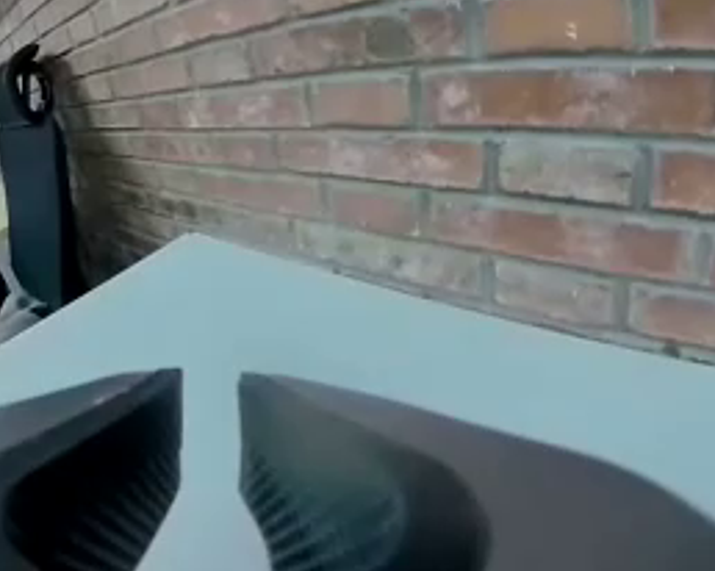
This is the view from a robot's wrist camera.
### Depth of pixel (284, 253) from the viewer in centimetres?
58.9

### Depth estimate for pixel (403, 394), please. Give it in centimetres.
40.0

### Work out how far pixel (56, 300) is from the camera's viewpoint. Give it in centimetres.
71.4

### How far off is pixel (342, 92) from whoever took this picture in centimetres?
39.4

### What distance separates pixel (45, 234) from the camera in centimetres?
67.0

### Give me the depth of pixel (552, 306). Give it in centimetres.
42.0

